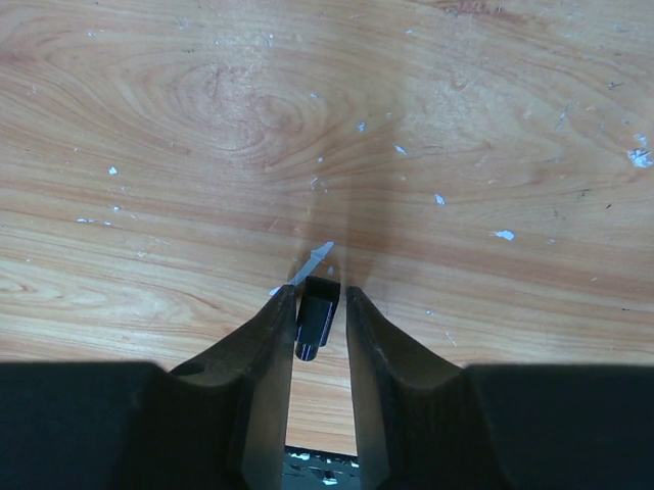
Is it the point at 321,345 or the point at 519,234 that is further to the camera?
the point at 321,345

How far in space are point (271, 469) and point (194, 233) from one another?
0.088 meters

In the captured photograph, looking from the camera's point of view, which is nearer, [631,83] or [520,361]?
[631,83]

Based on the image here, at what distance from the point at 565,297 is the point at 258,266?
11.3 cm

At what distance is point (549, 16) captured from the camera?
10.1cm

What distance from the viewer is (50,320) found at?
0.172m

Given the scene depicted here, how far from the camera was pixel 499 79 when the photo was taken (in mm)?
109

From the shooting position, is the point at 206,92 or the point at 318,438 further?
the point at 318,438

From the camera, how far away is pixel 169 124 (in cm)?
12.3

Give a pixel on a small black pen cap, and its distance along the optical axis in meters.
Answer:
(318, 315), 0.144 meters

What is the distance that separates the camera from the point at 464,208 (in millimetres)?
129

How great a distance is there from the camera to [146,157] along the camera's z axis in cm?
13.0

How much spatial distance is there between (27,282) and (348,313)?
0.134 metres

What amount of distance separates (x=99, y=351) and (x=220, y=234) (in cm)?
9.1

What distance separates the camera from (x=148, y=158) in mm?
130

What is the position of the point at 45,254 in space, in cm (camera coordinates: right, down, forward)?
(-10.9, 0.5, 15.4)

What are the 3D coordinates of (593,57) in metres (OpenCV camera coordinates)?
(0.072, -0.049, 0.104)

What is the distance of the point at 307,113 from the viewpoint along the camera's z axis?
0.118m
